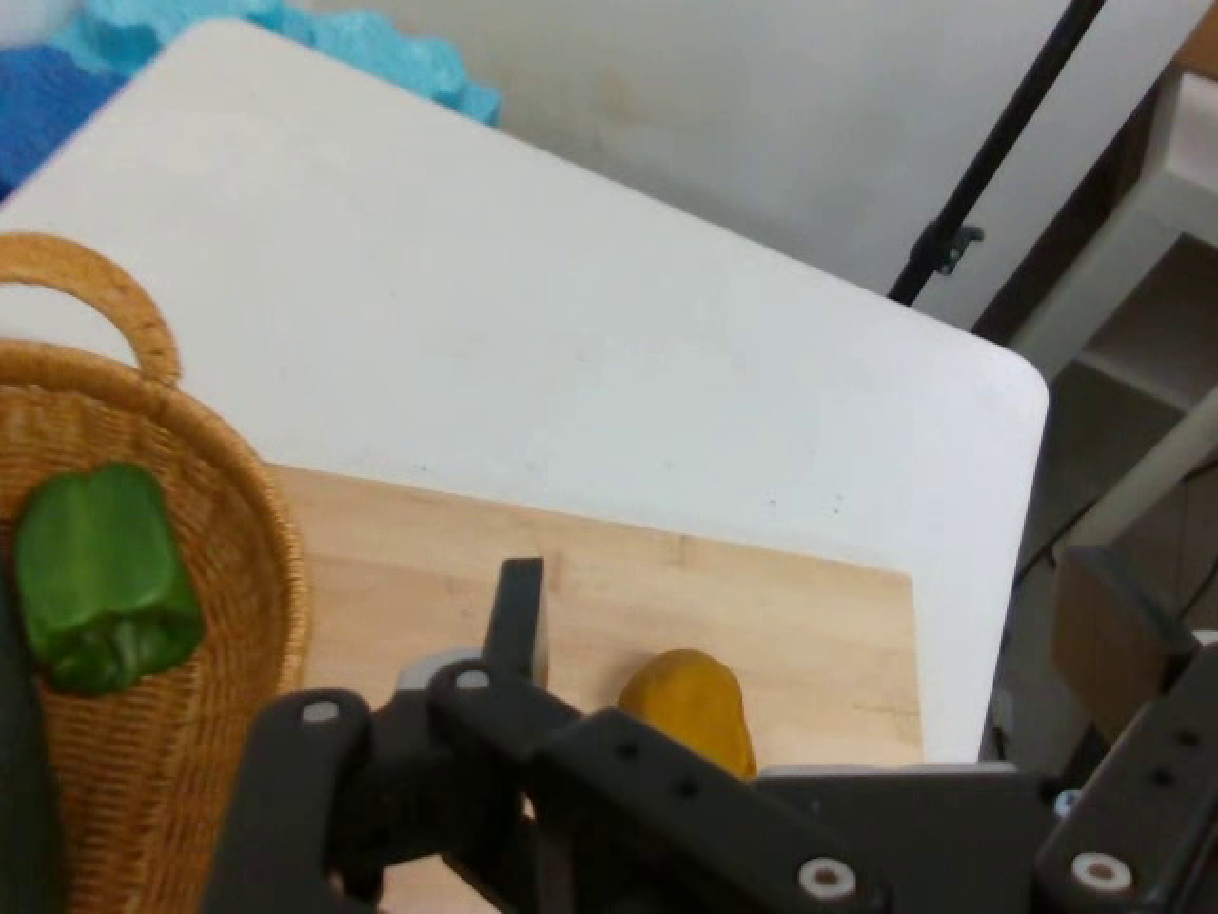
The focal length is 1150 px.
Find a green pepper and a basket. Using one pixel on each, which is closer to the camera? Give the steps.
Green pepper: pixel (101, 579), depth ≈ 44.9 cm
Basket: pixel (212, 629), depth ≈ 50.7 cm
Depths: 44.9 < 50.7
Answer: green pepper
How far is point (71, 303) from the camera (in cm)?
60.7
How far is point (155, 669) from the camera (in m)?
0.487
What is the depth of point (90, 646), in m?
0.464
